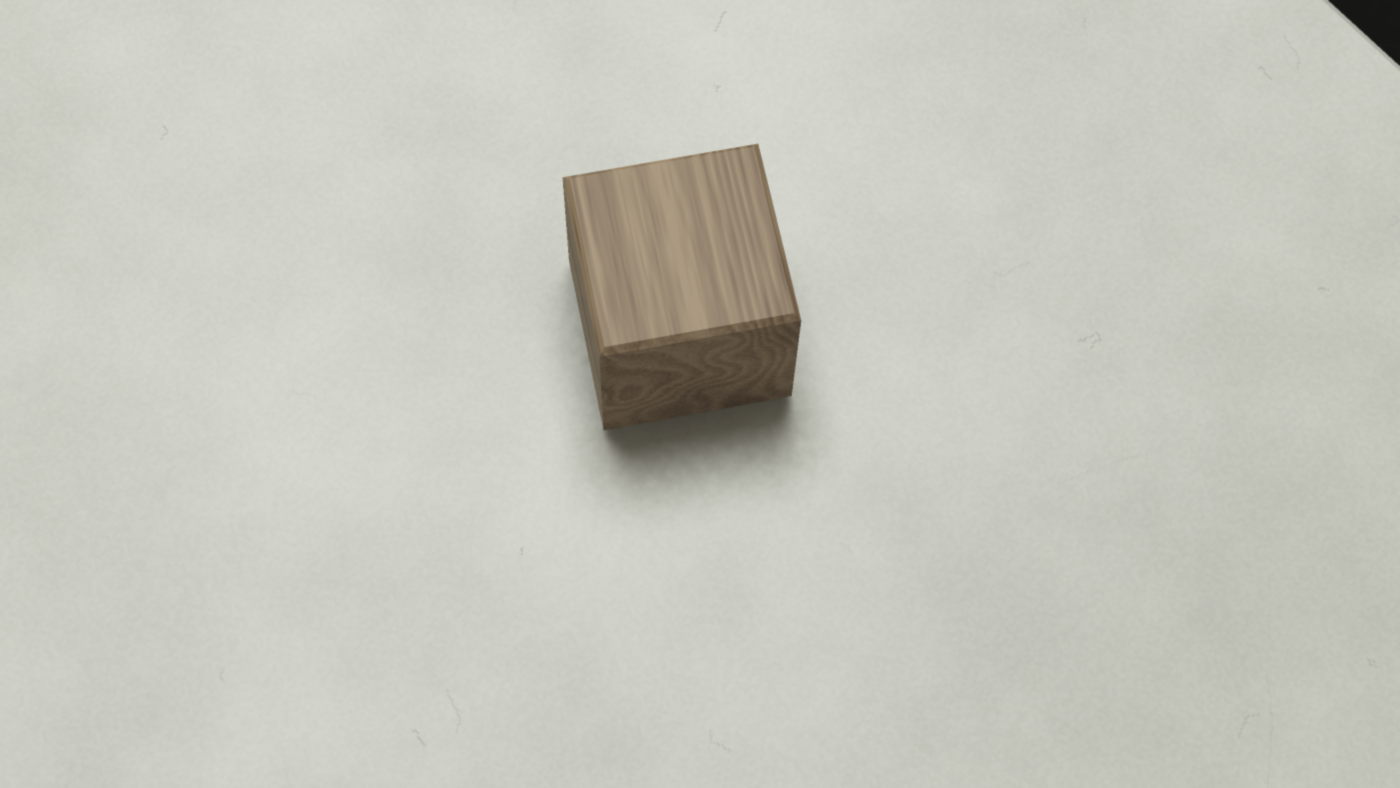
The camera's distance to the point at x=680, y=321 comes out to 34.5 cm.
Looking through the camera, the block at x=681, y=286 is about 34.7 cm away.
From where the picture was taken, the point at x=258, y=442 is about 36.8 cm away.
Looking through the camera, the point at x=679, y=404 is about 36.5 cm away.
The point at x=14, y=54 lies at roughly 39.4 cm from the camera.
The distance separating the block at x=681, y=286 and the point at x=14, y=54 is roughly 12.6 cm.
